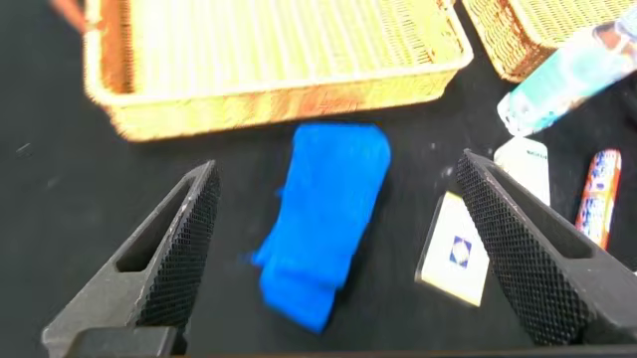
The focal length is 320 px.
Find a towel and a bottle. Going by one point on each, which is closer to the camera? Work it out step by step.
Towel: at (323, 224), depth ≈ 28.2 cm
Bottle: at (567, 74), depth ≈ 32.7 cm
Comparison: 28.2 < 32.7
Answer: towel
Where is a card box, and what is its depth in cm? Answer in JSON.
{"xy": [457, 261], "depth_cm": 31.2}
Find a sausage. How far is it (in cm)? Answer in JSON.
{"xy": [597, 194], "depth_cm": 35.8}
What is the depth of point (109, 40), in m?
0.336
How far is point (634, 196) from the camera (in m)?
0.394
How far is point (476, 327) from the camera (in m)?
0.305
